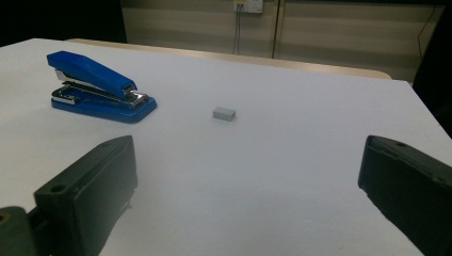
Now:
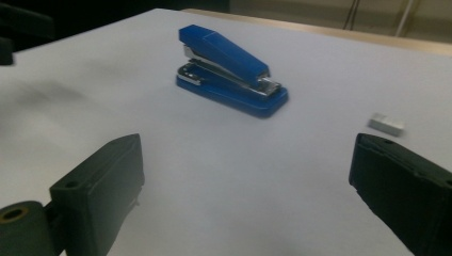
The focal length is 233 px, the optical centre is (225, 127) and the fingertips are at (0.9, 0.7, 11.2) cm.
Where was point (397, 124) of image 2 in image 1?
[230, 112]
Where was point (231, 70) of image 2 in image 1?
[101, 87]
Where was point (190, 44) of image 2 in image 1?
[61, 68]
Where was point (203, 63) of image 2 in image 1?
[77, 84]
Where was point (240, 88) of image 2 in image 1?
[112, 101]
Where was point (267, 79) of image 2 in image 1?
[134, 91]
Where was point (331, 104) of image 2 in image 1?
[190, 105]
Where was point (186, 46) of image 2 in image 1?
[57, 70]
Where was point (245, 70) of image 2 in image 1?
[113, 86]
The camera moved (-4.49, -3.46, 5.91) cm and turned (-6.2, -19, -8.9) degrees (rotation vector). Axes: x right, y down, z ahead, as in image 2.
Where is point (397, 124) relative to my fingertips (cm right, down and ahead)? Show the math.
In image 1: (230, 112)
Lens distortion: small
With the camera's turn undone = (230, 112) rotated by (6.2, 19, 8.9) degrees = (316, 92)
Shift in x = 316 − 397 = -81 px
Pixels from centre = 316 − 225 = 91 px
Depth = (focal length × move right − pixels from centre × move ahead) ÷ shift = (233 × (-4.49) − 91 × 5.91) ÷ (-81) = (-1046.17 − 537.81) ÷ (-81) = -1583.98 ÷ (-81) = 19.6 cm
Right of the camera = (x − centre x) × depth ÷ focal length = (397 − 225) × 19.6 ÷ 233 = 14.5 cm
Down from the camera = (y − centre y) × depth ÷ focal length = (124 − 127) × 19.6 ÷ 233 = -0.3 cm
From the fingertips = (right, down, depth) − fingertips = (14.5, -0.3, 19.6) − (0.9, 0.7, 11.2) = (13.6, -1.0, 8.4) cm
Would closing now pinch that exact spot? no
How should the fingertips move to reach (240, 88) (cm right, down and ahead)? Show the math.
In image 1: (112, 101)
Lens distortion: small
With the camera's turn undone = (112, 101) rotated by (6.2, 19, 8.9) degrees = (202, 68)
Shift in x = 202 − 240 = -38 px
Pixels from centre = 202 − 225 = -23 px
Depth = (focal length × move right − pixels from centre × move ahead) ÷ shift = (233 × (-4.49) − (-23) × 5.91) ÷ (-38) = (-1046.17 − (-135.93)) ÷ (-38) = -910.24 ÷ (-38) = 24.0 cm
Right of the camera = (x − centre x) × depth ÷ focal length = (240 − 225) × 24.0 ÷ 233 = 1.5 cm
Down from the camera = (y − centre y) × depth ÷ focal length = (88 − 127) × 24.0 ÷ 233 = -4.0 cm
From the fingertips = (right, down, depth) − fingertips = (1.5, -4.0, 24.0) − (0.9, 0.7, 11.2) = (0.6, -4.7, 12.8) cm
Would closing now pinch that exact spot? no
